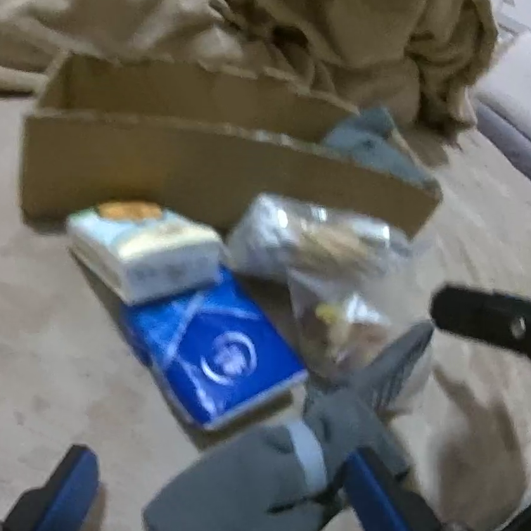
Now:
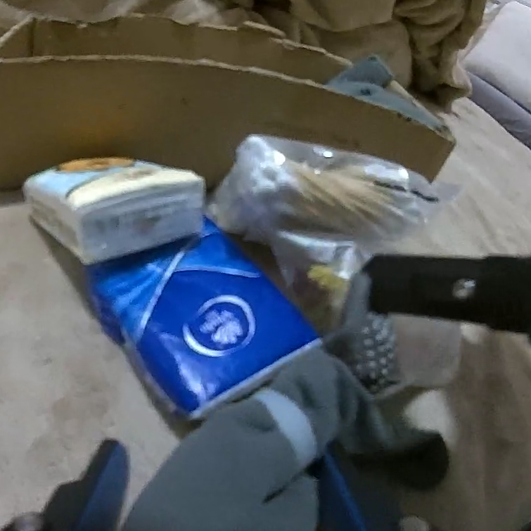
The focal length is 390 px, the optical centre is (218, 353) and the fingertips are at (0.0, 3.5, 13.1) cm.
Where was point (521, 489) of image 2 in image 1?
[475, 508]
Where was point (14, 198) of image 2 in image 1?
[54, 229]
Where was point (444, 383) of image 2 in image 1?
[412, 410]
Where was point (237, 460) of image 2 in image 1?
[255, 475]
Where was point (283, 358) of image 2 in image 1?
[276, 386]
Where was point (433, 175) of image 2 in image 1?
[416, 229]
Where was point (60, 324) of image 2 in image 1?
[98, 346]
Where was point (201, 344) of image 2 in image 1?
[214, 372]
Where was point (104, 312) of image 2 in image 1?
[136, 340]
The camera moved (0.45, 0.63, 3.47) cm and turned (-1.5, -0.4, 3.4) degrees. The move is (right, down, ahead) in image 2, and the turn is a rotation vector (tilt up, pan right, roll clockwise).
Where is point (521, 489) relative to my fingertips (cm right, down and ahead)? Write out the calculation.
Same point in image 1: (475, 508)
Lens distortion: too large to triangulate
Estimated depth ≈ 14.3 cm
Right of the camera ≈ 15.2 cm
Down from the camera ≈ 6.8 cm
From the fingertips = (right, down, depth) - fingertips = (15.2, 6.8, 14.3) - (0.0, 3.5, 13.1) = (15.2, 3.3, 1.2) cm
Between the fingers? no
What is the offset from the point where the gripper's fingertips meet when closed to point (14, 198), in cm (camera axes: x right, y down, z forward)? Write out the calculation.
Same point in image 1: (54, 229)
Lens distortion: too large to triangulate
Estimated depth ≈ 15.4 cm
Right of the camera ≈ -9.6 cm
Down from the camera ≈ -7.3 cm
From the fingertips = (right, down, depth) - fingertips = (-9.6, -7.3, 15.4) - (0.0, 3.5, 13.1) = (-9.6, -10.8, 2.3) cm
Between the fingers? no
